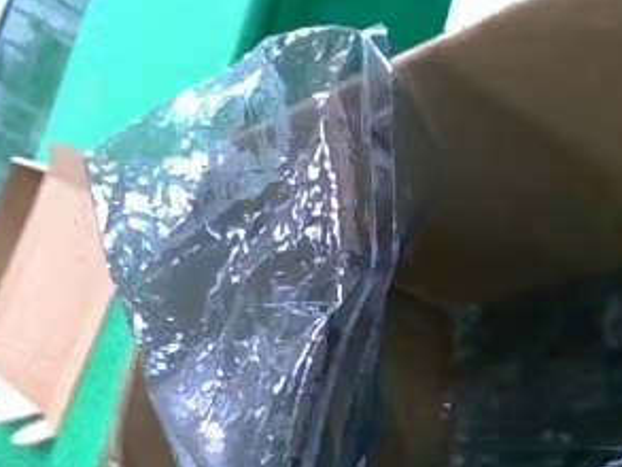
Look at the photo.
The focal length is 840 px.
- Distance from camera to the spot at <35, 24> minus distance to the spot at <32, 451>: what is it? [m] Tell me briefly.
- by 4.43 m
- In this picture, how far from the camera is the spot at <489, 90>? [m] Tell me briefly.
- Approximately 0.21 m.
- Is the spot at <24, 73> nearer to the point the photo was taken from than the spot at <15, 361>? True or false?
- False.
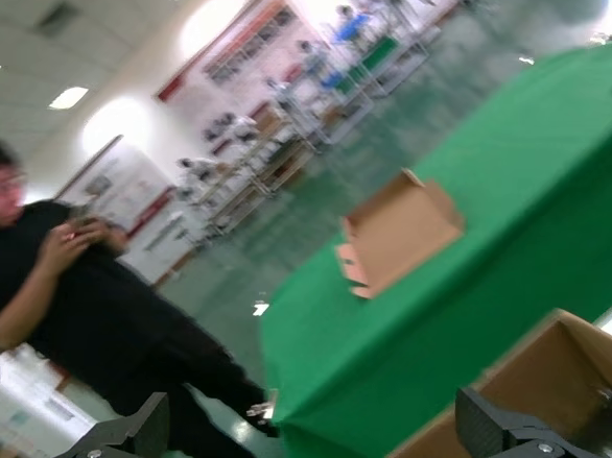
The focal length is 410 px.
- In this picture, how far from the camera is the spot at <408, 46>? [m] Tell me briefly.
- Approximately 6.20 m.
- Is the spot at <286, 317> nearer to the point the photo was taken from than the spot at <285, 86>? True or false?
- True.
